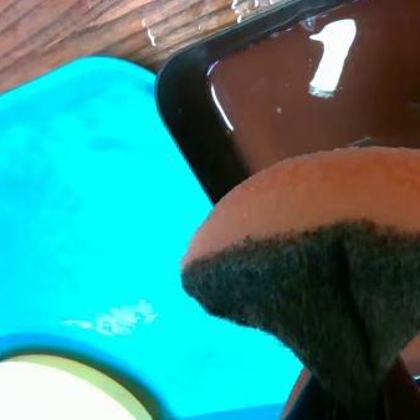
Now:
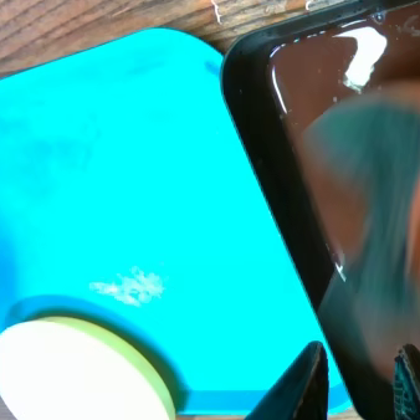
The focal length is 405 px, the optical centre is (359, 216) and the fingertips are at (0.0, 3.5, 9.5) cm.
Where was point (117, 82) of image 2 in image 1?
[58, 115]
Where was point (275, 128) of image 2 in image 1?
[223, 145]
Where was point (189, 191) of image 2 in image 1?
[147, 218]
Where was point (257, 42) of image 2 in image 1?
[191, 60]
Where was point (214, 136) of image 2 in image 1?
[163, 158]
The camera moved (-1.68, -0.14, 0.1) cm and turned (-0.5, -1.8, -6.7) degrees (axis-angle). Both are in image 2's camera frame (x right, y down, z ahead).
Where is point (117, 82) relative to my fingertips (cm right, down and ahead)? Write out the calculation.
Same point in image 1: (58, 115)
Lens distortion: small
Without the rotation = (58, 115) rotated by (0.5, 1.8, 6.7) degrees = (90, 80)
Disparity in x = 90 − 117 = -27 px
Pixels from centre = 90 − 359 = -269 px
Depth = (focal length × move right − pixels from centre × move ahead) ÷ disparity = (405 × (-1.68) − (-269) × 0.1) ÷ (-27) = (-680.4 − (-26.9)) ÷ (-27) = -653.5 ÷ (-27) = 24.2 cm
Right of the camera ≈ -14.7 cm
Down from the camera ≈ -8.1 cm
From the fingertips = (right, down, depth) − fingertips = (-14.7, -8.1, 24.2) − (0.0, 3.5, 9.5) = (-14.7, -11.6, 14.7) cm
Between the fingers? no
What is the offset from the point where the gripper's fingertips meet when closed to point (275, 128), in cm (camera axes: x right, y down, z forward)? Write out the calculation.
Same point in image 1: (223, 145)
Lens distortion: small
Without the rotation = (223, 145) rotated by (0.5, 1.8, 6.7) degrees = (246, 128)
Disparity in x = 246 − 275 = -29 px
Pixels from centre = 246 − 359 = -113 px
Depth = (focal length × move right − pixels from centre × move ahead) ÷ disparity = (405 × (-1.68) − (-113) × 0.1) ÷ (-29) = (-680.4 − (-11.3)) ÷ (-29) = -669.1 ÷ (-29) = 23.1 cm
Right of the camera = (x − centre x) × depth ÷ focal length = (275 − 359) × 23.1 ÷ 405 = -4.8 cm
Down from the camera = (y − centre y) × depth ÷ focal length = (128 − 216) × 23.1 ÷ 405 = -5.0 cm
From the fingertips = (right, down, depth) − fingertips = (-4.8, -5.0, 23.1) − (0.0, 3.5, 9.5) = (-4.8, -8.5, 13.6) cm
Between the fingers? no
